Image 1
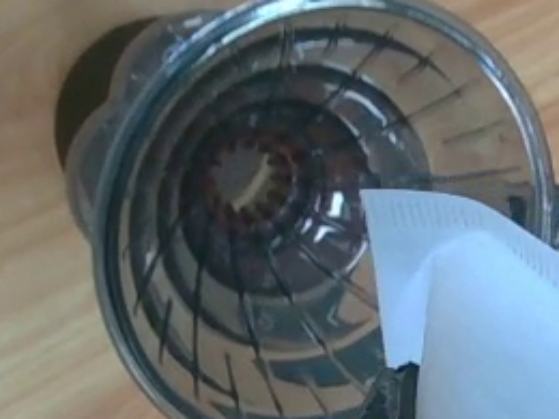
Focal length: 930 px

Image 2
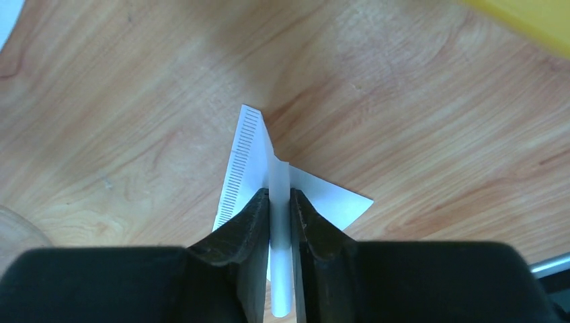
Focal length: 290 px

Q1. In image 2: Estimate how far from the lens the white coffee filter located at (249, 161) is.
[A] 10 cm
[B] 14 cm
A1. B

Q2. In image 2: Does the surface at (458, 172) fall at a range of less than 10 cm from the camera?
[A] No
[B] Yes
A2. A

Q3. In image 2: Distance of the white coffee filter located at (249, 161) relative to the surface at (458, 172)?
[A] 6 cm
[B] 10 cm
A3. B

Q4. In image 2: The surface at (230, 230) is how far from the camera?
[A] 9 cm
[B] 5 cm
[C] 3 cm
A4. A

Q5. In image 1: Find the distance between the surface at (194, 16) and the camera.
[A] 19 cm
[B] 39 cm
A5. B

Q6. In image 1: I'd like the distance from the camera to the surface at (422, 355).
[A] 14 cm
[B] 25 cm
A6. A

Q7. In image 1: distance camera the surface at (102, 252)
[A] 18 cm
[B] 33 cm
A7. A

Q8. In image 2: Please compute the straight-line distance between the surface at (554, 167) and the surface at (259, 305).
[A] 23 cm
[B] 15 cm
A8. B

